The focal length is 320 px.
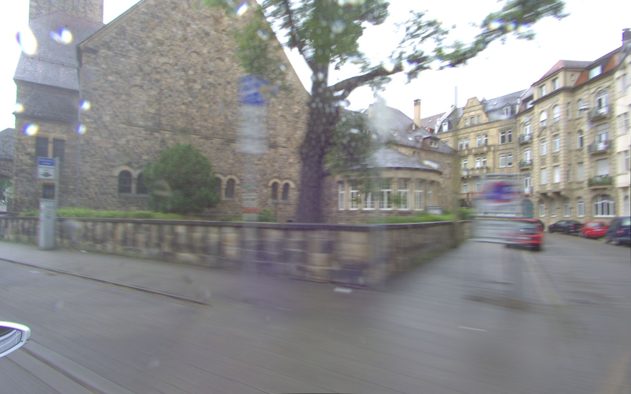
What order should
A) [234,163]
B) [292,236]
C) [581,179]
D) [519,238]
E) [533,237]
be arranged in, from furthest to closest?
[581,179] > [234,163] > [533,237] > [292,236] > [519,238]

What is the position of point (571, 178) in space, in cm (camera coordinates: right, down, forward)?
(3064, -288, 3866)

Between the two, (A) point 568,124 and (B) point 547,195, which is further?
(B) point 547,195

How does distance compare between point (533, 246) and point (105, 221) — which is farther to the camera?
point (533, 246)

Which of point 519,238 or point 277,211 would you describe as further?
point 277,211

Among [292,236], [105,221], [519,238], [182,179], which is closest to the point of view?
[519,238]

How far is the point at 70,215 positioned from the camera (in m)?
12.7

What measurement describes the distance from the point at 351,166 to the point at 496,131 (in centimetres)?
4764

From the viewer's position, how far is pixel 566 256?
13.4m

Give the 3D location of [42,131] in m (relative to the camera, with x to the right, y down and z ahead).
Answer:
(-16.82, -4.25, 19.88)

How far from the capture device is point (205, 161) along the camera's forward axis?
20990mm

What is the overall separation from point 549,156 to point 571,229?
11.3 metres

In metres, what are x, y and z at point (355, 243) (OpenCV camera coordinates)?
(0.72, 0.72, 5.92)

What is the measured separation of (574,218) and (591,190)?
12.9 feet

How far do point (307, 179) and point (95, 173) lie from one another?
15.1 metres

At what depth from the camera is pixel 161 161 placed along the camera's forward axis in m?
19.7

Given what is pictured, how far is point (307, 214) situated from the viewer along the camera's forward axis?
38.5 ft

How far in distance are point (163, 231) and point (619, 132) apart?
135 ft

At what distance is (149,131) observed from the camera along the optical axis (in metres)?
21.1

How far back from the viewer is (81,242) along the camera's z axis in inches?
441

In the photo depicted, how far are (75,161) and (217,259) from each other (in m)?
18.9

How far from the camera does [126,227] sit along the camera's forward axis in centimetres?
993

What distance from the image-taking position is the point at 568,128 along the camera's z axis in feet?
127
